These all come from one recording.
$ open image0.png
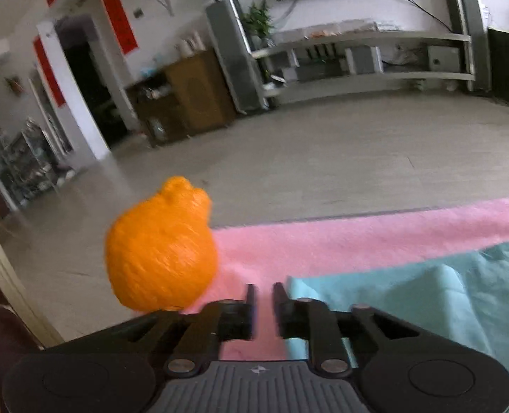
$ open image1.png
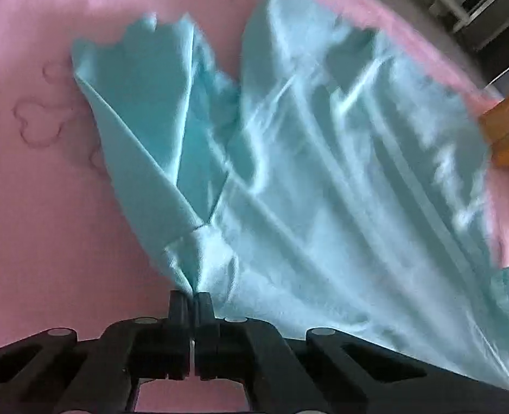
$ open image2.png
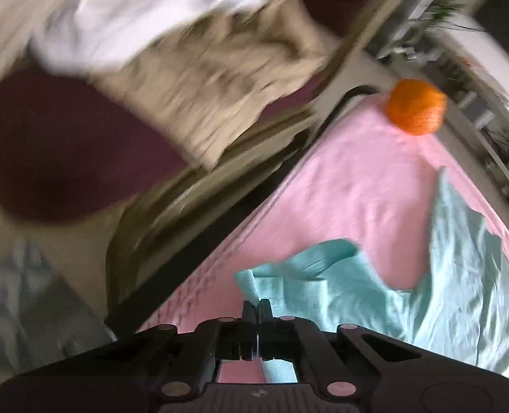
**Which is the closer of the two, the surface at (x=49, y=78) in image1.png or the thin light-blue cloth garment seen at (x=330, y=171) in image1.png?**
the surface at (x=49, y=78) in image1.png

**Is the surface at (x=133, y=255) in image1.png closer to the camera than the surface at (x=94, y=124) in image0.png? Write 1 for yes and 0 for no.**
1

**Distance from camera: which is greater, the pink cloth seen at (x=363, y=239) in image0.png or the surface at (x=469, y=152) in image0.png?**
the surface at (x=469, y=152) in image0.png

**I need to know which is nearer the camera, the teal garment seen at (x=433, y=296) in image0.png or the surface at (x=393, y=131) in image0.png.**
the teal garment seen at (x=433, y=296) in image0.png

